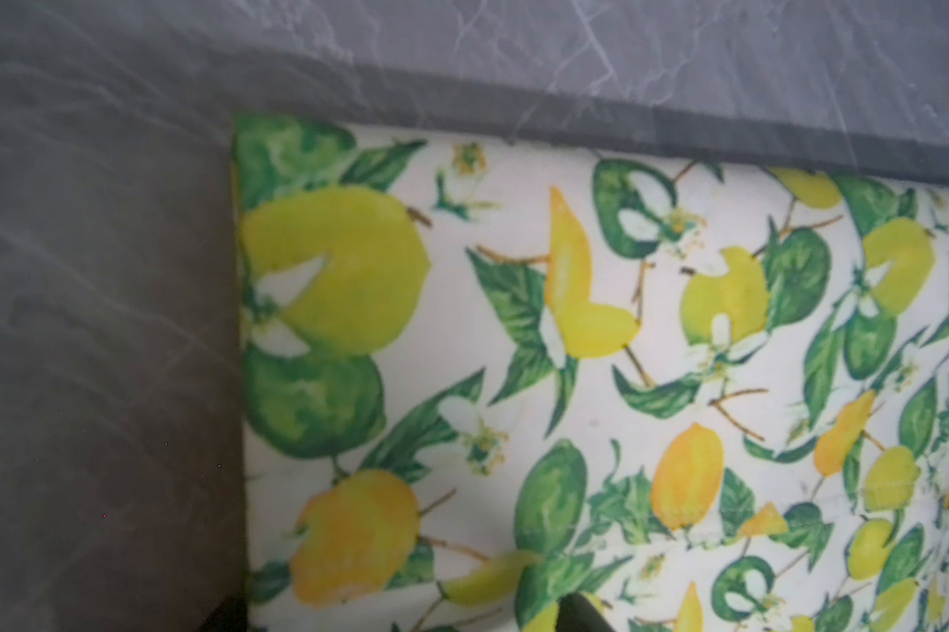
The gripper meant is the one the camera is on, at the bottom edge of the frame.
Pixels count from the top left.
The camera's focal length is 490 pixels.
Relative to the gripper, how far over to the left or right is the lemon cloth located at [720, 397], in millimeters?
Right: 71 mm
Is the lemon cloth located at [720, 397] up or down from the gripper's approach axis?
Up
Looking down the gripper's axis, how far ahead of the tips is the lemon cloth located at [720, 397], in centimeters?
About 2.9 cm
